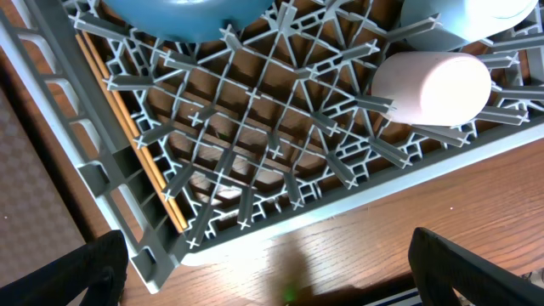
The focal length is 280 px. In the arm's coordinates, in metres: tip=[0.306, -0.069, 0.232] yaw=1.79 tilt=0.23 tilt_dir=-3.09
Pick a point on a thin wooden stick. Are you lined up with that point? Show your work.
Thin wooden stick: pixel (97, 65)
Spot straight below the gripper: (262, 140)
Error right in the picture: about -0.175 m
Error up in the picture: about 0.084 m
Picture right, in the arm's axes = (cos(yaw), sin(yaw)) = (cos(1.79), sin(1.79)) = (-0.217, 0.976)
Picture up, in the arm's axes = (-sin(yaw), cos(yaw)) = (-0.976, -0.217)
Move = error right * picture right + error up * picture up = -0.175 * (-0.217, 0.976) + 0.084 * (-0.976, -0.217) = (-0.044, -0.189) m
Target = tip + move = (0.306, -0.069) + (-0.044, -0.189) = (0.262, -0.258) m
Distance to move = sqrt((-0.044)^2 + (-0.189)^2) = 0.194 m
Lined up (within 0.02 m)? 0.194 >= 0.02, so no
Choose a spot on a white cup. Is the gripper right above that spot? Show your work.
White cup: pixel (435, 83)
Spot straight below the gripper: (262, 140)
Error right in the picture: about 0.135 m
Error up in the picture: about 0.063 m
Picture right, in the arm's axes = (cos(yaw), sin(yaw)) = (cos(1.79), sin(1.79)) = (-0.217, 0.976)
Picture up, in the arm's axes = (-sin(yaw), cos(yaw)) = (-0.976, -0.217)
Move = error right * picture right + error up * picture up = 0.135 * (-0.217, 0.976) + 0.063 * (-0.976, -0.217) = (-0.091, 0.118) m
Target = tip + move = (0.306, -0.069) + (-0.091, 0.118) = (0.215, 0.049) m
Distance to move = sqrt((-0.091)^2 + 0.118^2) = 0.149 m
Lined up (within 0.02 m)? 0.149 >= 0.02, so no
